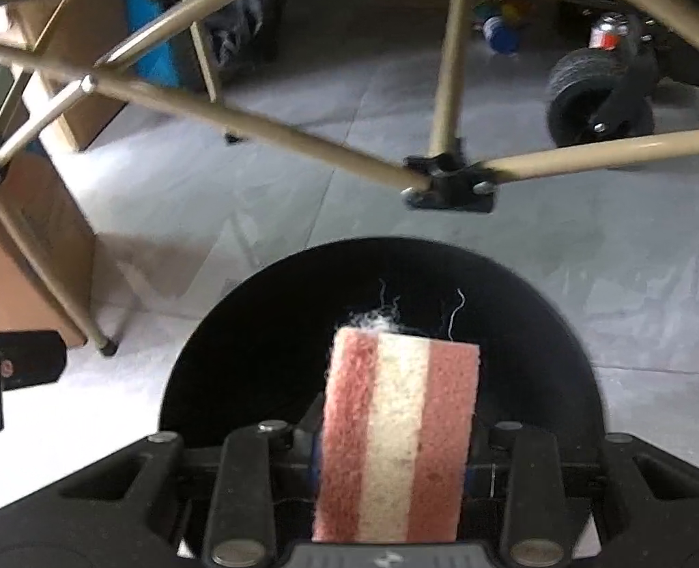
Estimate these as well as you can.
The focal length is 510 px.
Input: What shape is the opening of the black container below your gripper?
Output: Its opening is round.
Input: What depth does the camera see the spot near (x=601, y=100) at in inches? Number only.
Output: 25.2
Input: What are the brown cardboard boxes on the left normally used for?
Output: Storing or shipping things
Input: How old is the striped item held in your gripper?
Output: I can't tell its age from the photo.
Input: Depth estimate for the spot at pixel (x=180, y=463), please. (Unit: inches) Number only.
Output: 3.3
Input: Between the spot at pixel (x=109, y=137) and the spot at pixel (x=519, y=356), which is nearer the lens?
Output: spot at pixel (x=519, y=356)
